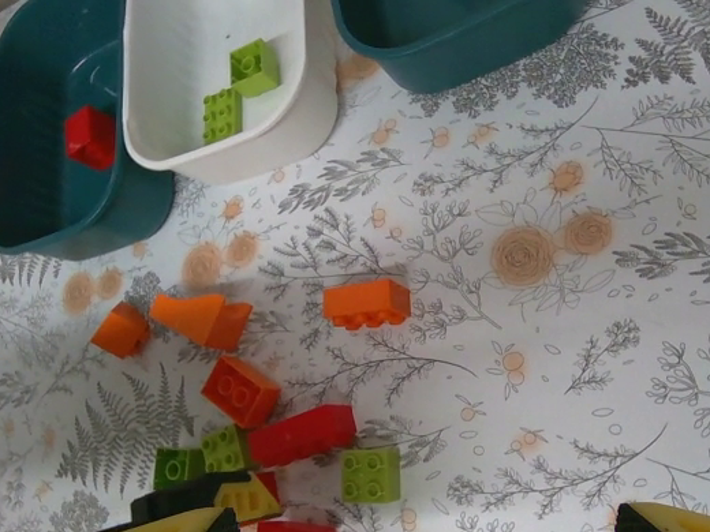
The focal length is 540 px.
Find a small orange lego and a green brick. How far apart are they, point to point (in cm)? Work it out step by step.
Small orange lego: pixel (377, 303), depth ≈ 32.7 cm
Green brick: pixel (370, 471), depth ≈ 32.3 cm
Offset across the image ≈ 10.2 cm
Depth offset = 32.7 - 32.3 = 0.4 cm
Total distance = √(offset across the image² + depth offset²) = √(10.2² + 0.4²) = 10.2 cm
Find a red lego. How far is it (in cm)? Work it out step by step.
Position in the image: (306, 435)
Edges: (250, 450), (354, 420)
Size in the image = √((354 - 250)² + (450 - 420)²) = 108 px
Real size ≈ 7.0 cm
Depth = focal length × real size / size in the image = 540 × 7.0 / 108 = 35.0 cm
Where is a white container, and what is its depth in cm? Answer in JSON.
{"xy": [179, 41], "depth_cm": 44.7}
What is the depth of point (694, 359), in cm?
28.5
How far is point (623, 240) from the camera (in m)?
0.310
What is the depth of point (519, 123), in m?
0.347
